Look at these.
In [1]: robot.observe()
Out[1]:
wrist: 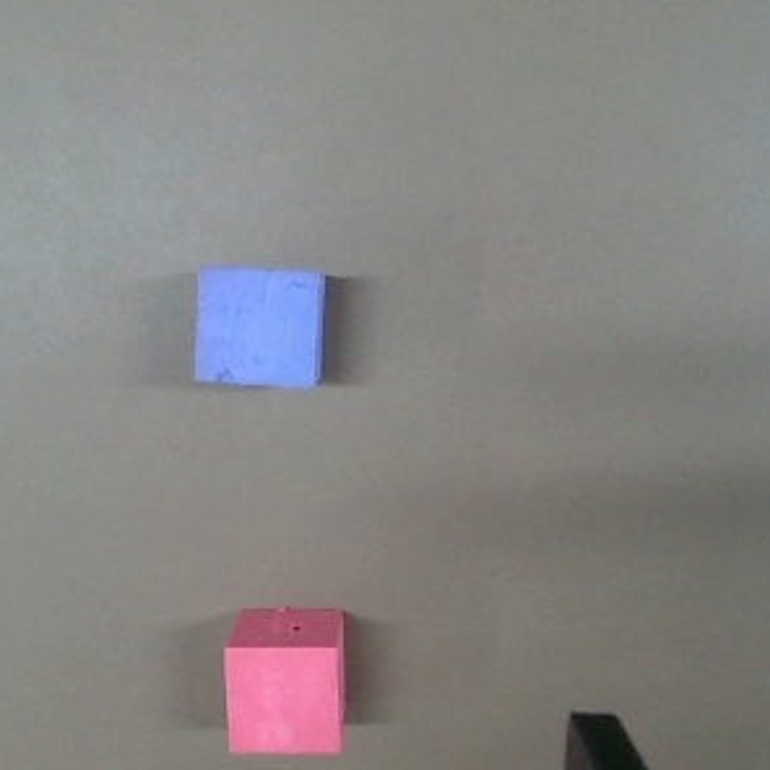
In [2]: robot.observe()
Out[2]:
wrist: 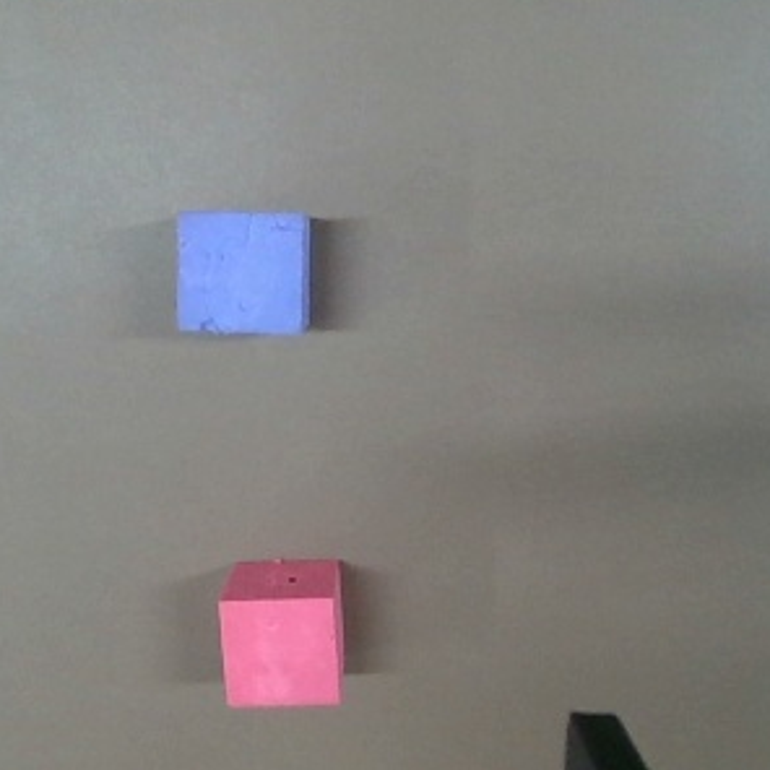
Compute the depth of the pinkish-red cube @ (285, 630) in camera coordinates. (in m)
Its depth is about 0.520 m.
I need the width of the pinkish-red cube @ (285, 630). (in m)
0.065 m wide.
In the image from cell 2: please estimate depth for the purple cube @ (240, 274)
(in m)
About 0.491 m.
